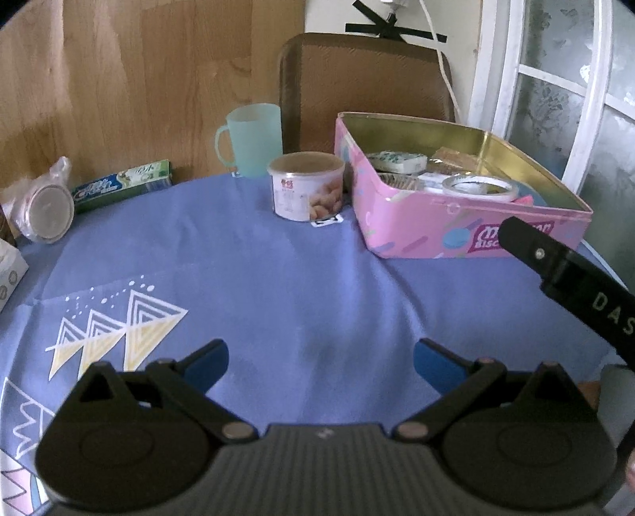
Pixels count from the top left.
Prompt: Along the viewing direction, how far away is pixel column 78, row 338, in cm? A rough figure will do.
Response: 18

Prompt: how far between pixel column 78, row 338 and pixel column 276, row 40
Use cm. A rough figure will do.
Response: 48

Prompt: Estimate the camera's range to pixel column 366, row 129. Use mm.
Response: 455

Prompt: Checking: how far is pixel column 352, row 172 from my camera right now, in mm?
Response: 321

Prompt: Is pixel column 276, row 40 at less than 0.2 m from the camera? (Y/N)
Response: N

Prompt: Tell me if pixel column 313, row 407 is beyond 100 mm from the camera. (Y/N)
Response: Y

